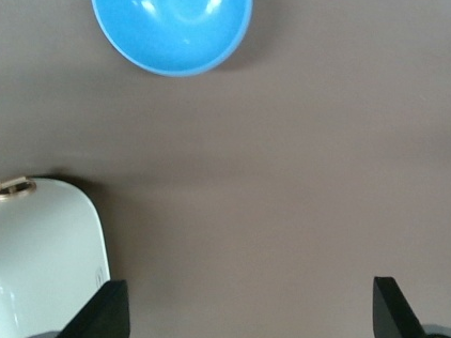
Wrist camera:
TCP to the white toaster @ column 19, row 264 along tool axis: 16 cm.
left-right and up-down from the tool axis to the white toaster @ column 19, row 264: 20 cm left; 6 cm down.
